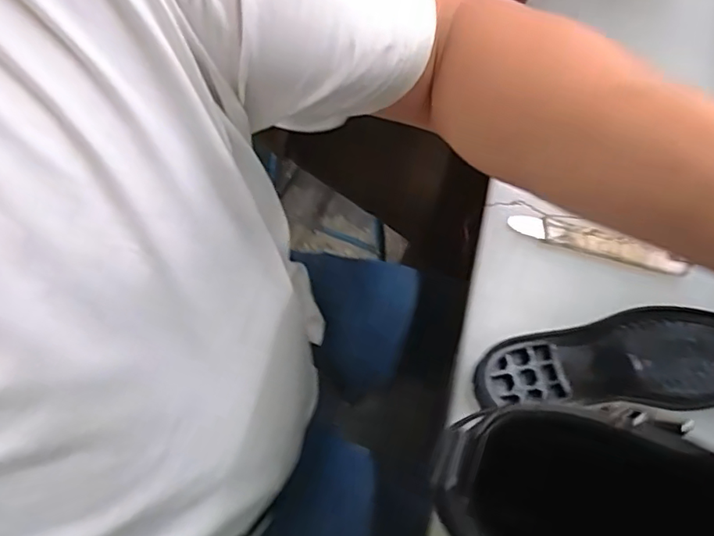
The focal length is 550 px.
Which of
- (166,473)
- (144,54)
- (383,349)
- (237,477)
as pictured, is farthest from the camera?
(383,349)

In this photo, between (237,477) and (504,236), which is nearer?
(237,477)

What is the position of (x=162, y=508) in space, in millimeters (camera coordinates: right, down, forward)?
(-109, 135, 310)

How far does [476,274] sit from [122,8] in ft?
1.361

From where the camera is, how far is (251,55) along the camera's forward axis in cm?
27.6

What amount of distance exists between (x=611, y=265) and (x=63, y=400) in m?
0.472

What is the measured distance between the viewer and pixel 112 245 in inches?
9.76

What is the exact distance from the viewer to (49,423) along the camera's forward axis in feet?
0.732

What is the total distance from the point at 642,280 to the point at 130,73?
468mm

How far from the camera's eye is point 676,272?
1.689 ft

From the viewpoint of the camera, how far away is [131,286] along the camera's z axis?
10.25 inches

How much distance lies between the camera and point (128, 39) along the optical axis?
0.779 feet

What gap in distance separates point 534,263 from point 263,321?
290 millimetres

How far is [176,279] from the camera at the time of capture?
0.288 m

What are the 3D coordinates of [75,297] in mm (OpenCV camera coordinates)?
(-120, 12, 234)

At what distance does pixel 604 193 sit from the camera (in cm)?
21.6

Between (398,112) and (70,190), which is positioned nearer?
(70,190)

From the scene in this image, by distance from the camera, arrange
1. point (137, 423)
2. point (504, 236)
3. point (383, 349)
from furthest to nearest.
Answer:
point (383, 349)
point (504, 236)
point (137, 423)

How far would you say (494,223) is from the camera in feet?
1.791

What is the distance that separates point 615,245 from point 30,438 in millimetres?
494

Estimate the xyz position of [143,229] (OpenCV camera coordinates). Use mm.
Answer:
(-102, -18, 261)

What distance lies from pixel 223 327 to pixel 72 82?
16.5cm

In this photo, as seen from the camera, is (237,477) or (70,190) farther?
(237,477)
